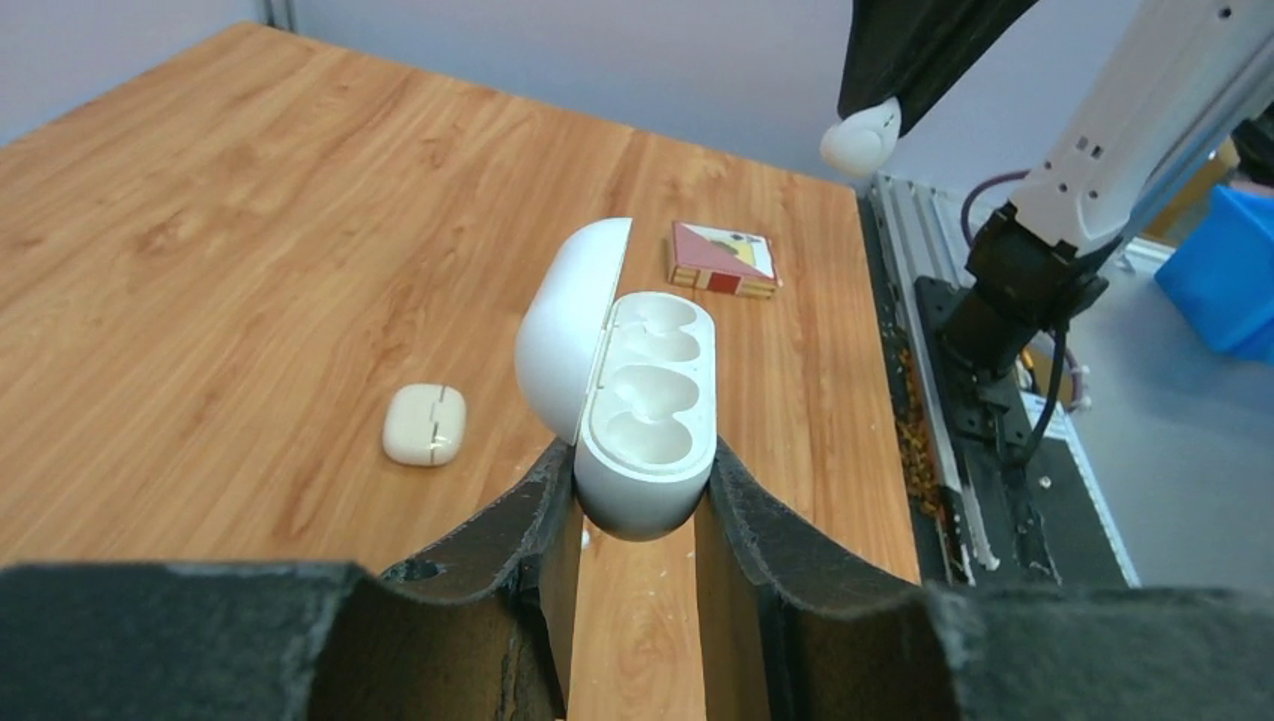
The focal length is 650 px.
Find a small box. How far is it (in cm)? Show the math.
Pixel: (718, 259)
Edges: (669, 251), (775, 269)
Apparent size = √((775 - 669)² + (269 - 251)²) = 108 px
Physical size ≈ 9.3 cm
Distance = focal length × physical size / apparent size = 650 × 9.3 / 108 = 56.0 cm
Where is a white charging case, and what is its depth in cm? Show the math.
Pixel: (616, 356)
Edges: (561, 249), (695, 504)
Apparent size = √((695 - 561)² + (504 - 249)²) = 288 px
Physical size ≈ 5.4 cm
Distance = focal length × physical size / apparent size = 650 × 5.4 / 288 = 12.2 cm
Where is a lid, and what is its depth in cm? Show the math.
Pixel: (564, 323)
Edges: (527, 311), (602, 331)
Apparent size = √((602 - 527)² + (331 - 311)²) = 78 px
Physical size ≈ 1.3 cm
Distance = focal length × physical size / apparent size = 650 × 1.3 / 78 = 10.8 cm
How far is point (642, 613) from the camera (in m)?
0.35
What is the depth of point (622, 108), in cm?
77.4
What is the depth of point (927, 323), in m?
0.58
